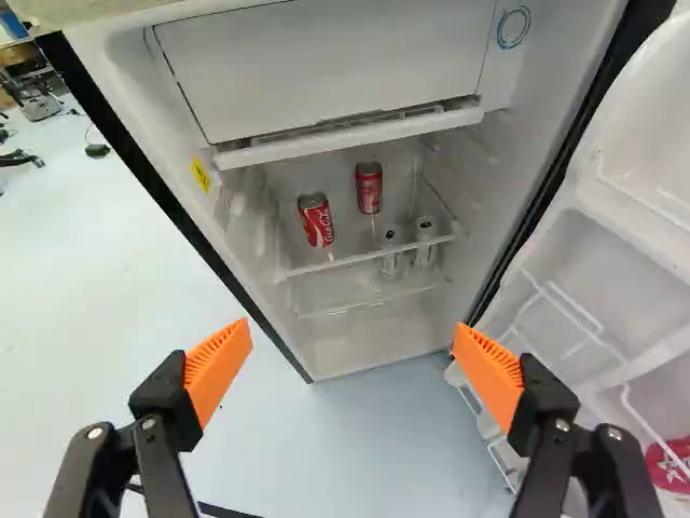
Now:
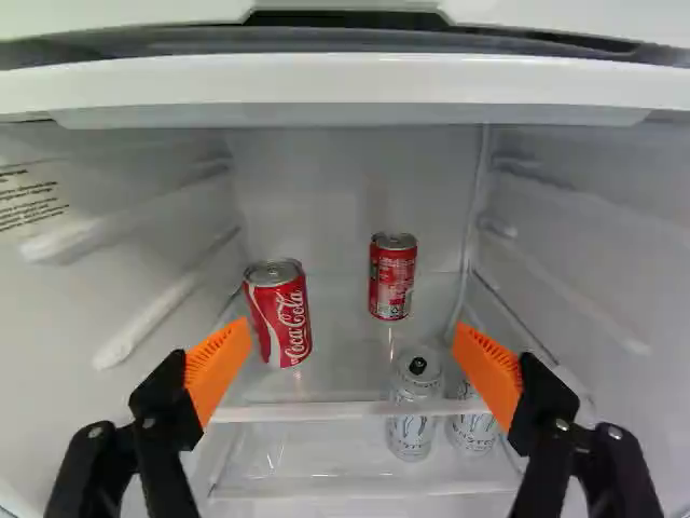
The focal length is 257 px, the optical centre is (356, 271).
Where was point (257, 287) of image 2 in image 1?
[308, 209]
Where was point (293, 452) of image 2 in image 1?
[331, 292]
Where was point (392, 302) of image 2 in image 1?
[372, 204]
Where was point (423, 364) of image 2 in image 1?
[392, 233]
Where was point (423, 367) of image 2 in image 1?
[392, 234]
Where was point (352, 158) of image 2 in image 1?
hidden
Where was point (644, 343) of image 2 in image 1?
[479, 204]
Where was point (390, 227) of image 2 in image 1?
[363, 151]
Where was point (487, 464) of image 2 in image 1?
[430, 277]
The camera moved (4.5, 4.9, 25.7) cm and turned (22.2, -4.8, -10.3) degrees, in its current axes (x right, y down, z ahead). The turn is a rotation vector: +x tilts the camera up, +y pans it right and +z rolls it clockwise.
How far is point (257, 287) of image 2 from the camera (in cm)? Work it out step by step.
In image 1: (308, 209)
Lens distortion: small
With the camera's turn undone = (308, 209) rotated by (-22.2, 4.8, 10.3) degrees = (334, 304)
Parallax in x = 334 - 257 = 77 px
Pixels from centre = 334 - 356 = -22 px
Depth = (focal length * move right - pixels from centre * move ahead) / parallax = (257 * 4.5 - (-22) * 25.7) / 77 = (1156.5 - (-565.4)) / 77 = 1721.9 / 77 = 22.4 cm
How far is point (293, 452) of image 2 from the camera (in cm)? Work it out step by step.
In image 1: (331, 292)
Lens distortion: small
With the camera's turn undone = (331, 292) rotated by (-22.2, 4.8, 10.3) degrees = (338, 397)
Parallax in y = 397 - 452 = -55 px
Pixels from centre = 397 - 271 = 126 px
Depth = (focal length * move down - pixels from centre * move ahead) / parallax = (257 * 4.9 - 126 * 25.7) / (-55) = (1259.3 - 3238.2) / (-55) = -1978.9 / (-55) = 36.0 cm
